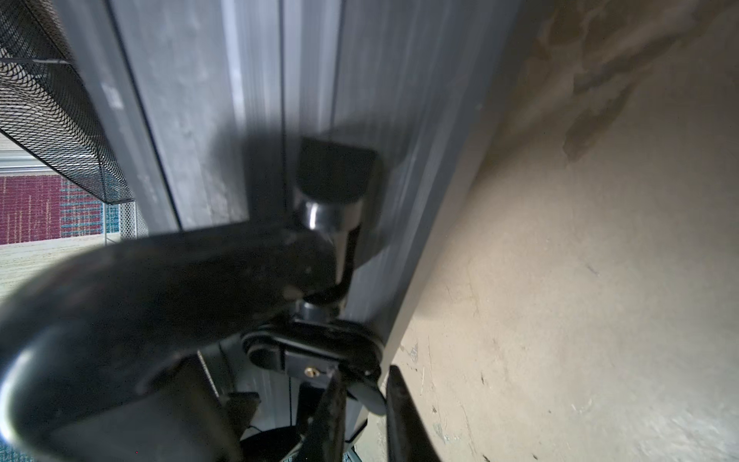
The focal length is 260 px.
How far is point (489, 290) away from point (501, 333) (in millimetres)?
29

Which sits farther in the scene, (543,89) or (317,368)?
(543,89)

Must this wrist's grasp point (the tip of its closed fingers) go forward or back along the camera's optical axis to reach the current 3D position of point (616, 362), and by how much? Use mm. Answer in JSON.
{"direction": "forward", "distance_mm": 30}

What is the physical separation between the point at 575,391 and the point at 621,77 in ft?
0.49

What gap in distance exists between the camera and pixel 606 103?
11.6cm

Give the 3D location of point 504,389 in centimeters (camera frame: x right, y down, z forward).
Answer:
(10.1, 10.8, 18.7)

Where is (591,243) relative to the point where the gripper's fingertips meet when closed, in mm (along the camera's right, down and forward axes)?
(112, -44, 33)

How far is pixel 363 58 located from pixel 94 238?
2.512 ft

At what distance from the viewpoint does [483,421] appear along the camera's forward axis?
209mm

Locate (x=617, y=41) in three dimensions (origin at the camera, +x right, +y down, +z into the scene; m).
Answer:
(0.108, -0.075, 0.110)

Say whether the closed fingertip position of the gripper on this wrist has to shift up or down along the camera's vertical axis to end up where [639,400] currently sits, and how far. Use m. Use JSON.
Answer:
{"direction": "down", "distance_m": 0.023}

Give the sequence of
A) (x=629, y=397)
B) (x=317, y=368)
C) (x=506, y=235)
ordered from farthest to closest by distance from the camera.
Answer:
(x=506, y=235)
(x=629, y=397)
(x=317, y=368)

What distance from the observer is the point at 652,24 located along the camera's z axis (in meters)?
0.10

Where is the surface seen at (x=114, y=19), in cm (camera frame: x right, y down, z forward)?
(-4.4, -3.4, 4.5)

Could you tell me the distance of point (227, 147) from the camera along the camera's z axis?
0.192 ft

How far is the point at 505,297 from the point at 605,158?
9.5 centimetres

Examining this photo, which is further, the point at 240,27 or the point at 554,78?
the point at 554,78

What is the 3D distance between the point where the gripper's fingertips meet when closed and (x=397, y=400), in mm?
24

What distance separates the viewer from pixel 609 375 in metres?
0.13

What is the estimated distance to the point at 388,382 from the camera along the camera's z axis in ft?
0.27

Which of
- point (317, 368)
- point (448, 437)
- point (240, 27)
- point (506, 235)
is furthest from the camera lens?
point (448, 437)

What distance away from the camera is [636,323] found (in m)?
0.12

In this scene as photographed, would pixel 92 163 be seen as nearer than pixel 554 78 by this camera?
No

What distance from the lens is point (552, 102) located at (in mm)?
135

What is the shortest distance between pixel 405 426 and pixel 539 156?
14.5 cm

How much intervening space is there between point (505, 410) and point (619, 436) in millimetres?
70

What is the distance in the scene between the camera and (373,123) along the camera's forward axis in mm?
55
